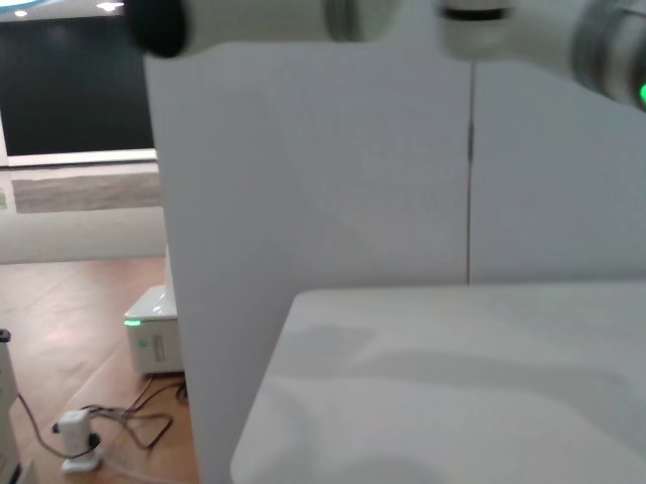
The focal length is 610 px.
Between the spot at (244, 392) and the small white box at (154, 340), which is at greater depth?
The small white box at (154, 340).

Does the flat white tabletop at (464, 383) sit beyond the 1 m mark from the camera?
Nope.

What depth would a depth sensor at the camera report for the spot at (118, 413)? A rough figure will do.
2.1 m.

Quick one: depth of the wooden floor at (71, 344)? A rough figure will do.
2.7 m.

Which sits in front relative to the camera, the spot at (483, 468) or the spot at (64, 297)?
The spot at (483, 468).

depth check: the spot at (149, 432) vs the spot at (113, 109), which is farther
The spot at (113, 109).

distance from camera to the spot at (569, 429)? A rough figure will do.
0.4 m.

